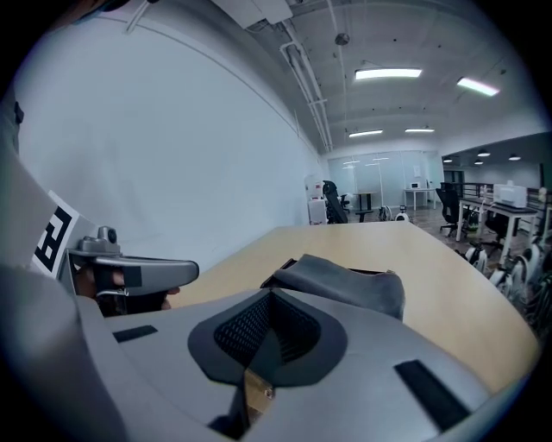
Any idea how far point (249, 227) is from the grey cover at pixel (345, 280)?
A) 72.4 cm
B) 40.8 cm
A
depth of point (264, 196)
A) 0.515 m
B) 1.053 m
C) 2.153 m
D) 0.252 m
B
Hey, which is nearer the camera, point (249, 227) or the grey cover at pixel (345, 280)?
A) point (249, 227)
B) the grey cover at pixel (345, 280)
B
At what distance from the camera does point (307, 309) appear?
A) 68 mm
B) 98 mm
A
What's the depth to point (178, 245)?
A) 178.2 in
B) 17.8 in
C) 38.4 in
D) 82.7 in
B
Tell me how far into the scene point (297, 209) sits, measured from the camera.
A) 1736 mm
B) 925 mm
A
